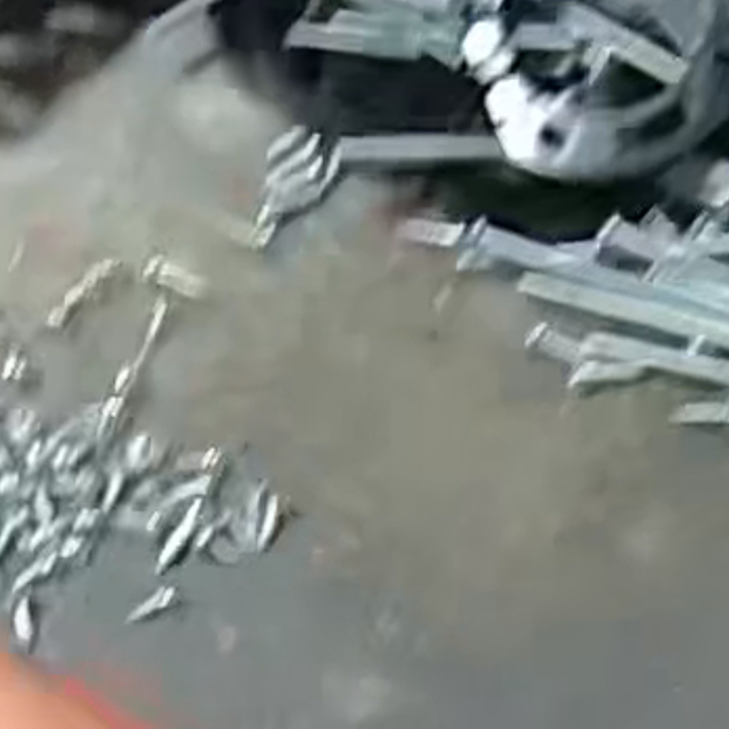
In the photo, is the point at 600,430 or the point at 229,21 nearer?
the point at 600,430

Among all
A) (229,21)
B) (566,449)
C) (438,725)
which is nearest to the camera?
(438,725)

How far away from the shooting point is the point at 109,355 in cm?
27.2

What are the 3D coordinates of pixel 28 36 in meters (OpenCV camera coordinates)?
(-0.070, -0.068, 0.309)

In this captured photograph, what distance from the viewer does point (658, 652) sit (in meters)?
0.246

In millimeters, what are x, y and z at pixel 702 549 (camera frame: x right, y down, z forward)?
(61, 34, 254)

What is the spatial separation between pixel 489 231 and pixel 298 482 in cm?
6.1

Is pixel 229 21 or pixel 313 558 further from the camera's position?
pixel 229 21

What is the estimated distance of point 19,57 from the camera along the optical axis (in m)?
0.307

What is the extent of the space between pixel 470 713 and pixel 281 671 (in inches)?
1.32

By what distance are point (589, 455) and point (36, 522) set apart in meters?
0.101

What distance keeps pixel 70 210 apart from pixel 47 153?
0.015 metres

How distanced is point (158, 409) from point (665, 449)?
0.310ft

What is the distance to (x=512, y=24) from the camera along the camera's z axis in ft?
0.927

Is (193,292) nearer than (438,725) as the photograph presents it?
No

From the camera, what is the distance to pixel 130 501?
256 mm

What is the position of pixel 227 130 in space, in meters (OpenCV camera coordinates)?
(-0.028, -0.047, 0.299)

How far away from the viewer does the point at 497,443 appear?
0.266 m

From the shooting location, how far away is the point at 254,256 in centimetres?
28.4

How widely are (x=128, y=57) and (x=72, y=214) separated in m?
0.040

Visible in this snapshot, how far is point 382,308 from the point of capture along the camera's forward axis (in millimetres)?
280

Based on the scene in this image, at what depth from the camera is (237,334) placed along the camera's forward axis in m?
0.276

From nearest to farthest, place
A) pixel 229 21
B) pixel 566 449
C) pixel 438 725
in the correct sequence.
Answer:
1. pixel 438 725
2. pixel 566 449
3. pixel 229 21
